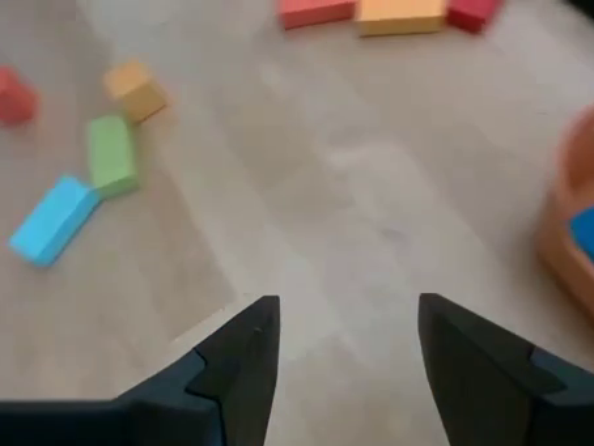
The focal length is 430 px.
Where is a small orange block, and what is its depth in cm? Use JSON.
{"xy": [136, 92], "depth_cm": 30.1}
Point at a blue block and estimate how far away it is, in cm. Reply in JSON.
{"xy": [42, 236], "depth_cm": 28.2}
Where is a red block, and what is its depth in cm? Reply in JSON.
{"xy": [1, 96], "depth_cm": 32.1}
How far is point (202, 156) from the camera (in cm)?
30.2
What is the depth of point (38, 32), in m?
0.38
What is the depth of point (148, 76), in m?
0.30
